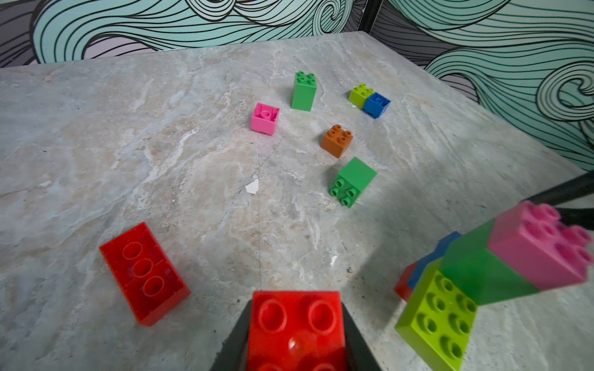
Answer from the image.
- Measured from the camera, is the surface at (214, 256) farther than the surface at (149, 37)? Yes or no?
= no
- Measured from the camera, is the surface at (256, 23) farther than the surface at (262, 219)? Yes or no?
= yes
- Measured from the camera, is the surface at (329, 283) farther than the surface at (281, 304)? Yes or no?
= yes
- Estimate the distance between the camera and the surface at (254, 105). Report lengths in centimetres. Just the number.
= 32.5
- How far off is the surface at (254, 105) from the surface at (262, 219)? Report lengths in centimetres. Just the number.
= 18.9
